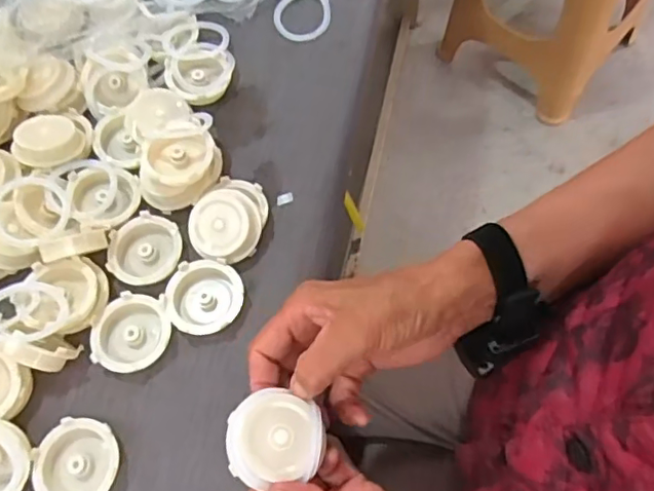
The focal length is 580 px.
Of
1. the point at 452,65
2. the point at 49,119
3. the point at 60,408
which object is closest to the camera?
the point at 60,408

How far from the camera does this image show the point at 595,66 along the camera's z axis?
1285mm

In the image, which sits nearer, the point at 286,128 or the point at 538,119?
the point at 286,128

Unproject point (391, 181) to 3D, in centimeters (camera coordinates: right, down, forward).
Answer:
(13.9, -13.8, 125.5)

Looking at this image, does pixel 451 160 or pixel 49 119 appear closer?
pixel 49 119

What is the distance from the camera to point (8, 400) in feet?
1.34

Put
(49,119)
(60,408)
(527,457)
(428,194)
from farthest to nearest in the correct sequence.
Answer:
1. (428,194)
2. (49,119)
3. (60,408)
4. (527,457)

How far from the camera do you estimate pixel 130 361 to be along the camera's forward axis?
16.88 inches

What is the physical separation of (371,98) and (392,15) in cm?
25.5

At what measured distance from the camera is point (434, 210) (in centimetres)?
123.9

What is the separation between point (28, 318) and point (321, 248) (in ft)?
0.74

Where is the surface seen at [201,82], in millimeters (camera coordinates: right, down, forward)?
(-115, -149, 533)

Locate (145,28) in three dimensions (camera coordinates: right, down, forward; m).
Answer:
(-0.169, -0.202, 0.542)

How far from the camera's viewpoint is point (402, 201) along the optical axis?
124.2 cm

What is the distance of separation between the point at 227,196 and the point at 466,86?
1.06 meters

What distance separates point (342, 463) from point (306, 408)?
57 millimetres

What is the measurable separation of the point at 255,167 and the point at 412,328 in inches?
9.07

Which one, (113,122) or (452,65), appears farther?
(452,65)

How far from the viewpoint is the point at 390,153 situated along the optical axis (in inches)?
50.19

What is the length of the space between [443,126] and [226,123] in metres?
0.88

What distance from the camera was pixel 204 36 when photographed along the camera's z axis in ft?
1.85

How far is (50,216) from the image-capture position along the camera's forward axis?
46.9 centimetres

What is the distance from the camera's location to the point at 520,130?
130.8 centimetres
